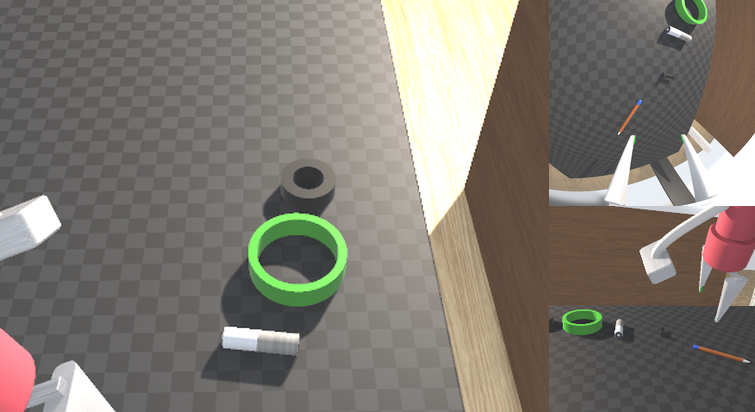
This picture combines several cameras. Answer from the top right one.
Query: Does the TCP fall short of the roll of tape near [687, 16] after 14 cm along its heading?
Options: Yes | No
Result: No
Query: What's the left-right separation from the fingertips to the roll of tape near [687, 16]?
Options: 7 cm to the right | 7 cm to the left
Result: 7 cm to the right
Query: up or down, tool frame, gripper line to the roll of tape near [687, 16], how far
Options: 23 cm down | 23 cm up
Result: 23 cm up
